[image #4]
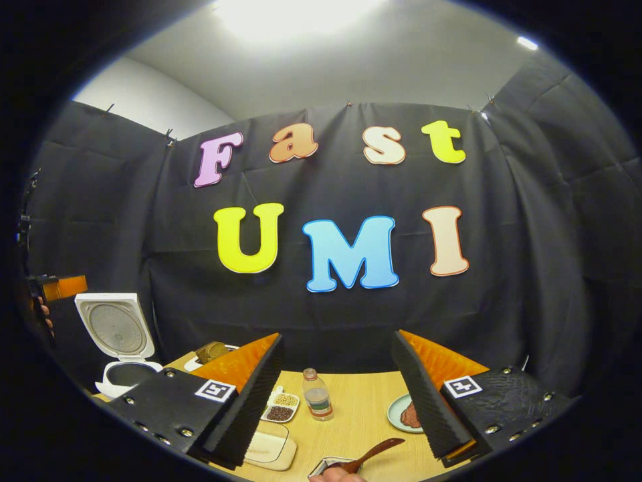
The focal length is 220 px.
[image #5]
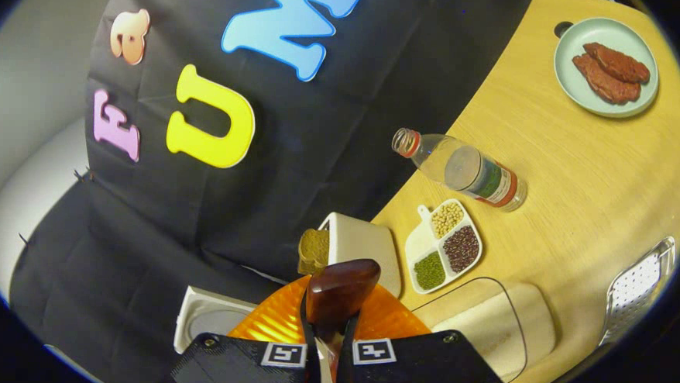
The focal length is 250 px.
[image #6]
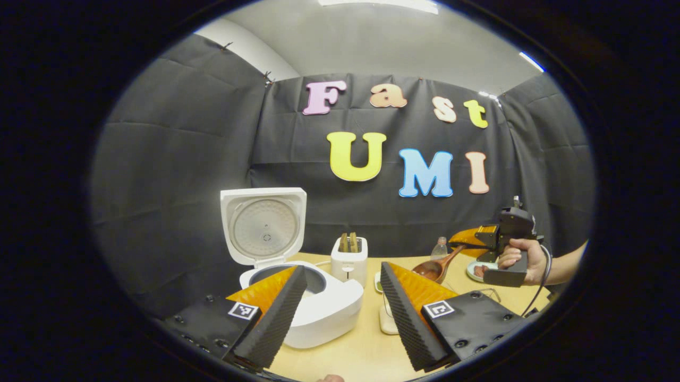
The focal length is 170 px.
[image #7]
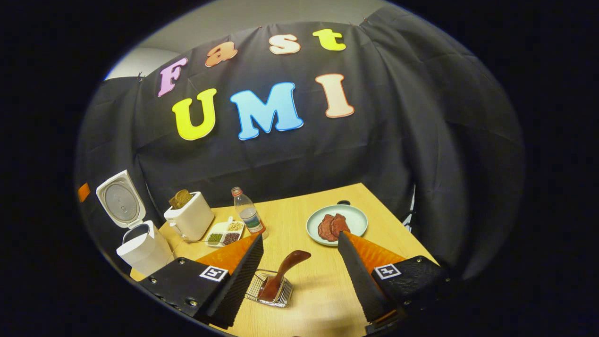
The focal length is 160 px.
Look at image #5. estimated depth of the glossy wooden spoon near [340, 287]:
8.8 centimeters
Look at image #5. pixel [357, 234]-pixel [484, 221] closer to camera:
pixel [484, 221]
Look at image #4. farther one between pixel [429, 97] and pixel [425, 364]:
pixel [429, 97]
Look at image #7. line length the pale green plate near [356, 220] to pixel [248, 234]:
40.1 centimeters
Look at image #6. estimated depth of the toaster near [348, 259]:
56.7 centimeters
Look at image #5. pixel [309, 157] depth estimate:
73.7 centimeters
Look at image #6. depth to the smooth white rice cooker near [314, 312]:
23.7 centimeters
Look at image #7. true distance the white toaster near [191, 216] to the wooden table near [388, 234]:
71.7 centimeters
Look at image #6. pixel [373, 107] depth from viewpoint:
95.7 centimeters
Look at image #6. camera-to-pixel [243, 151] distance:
94.5 centimeters
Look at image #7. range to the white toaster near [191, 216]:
46.9 centimeters
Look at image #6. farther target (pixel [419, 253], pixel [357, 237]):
pixel [419, 253]
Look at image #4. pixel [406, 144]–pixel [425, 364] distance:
96.2 centimeters
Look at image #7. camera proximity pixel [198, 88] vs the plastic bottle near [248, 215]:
the plastic bottle near [248, 215]
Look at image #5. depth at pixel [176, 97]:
63.2 centimeters
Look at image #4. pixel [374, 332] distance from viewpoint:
72.0 centimeters
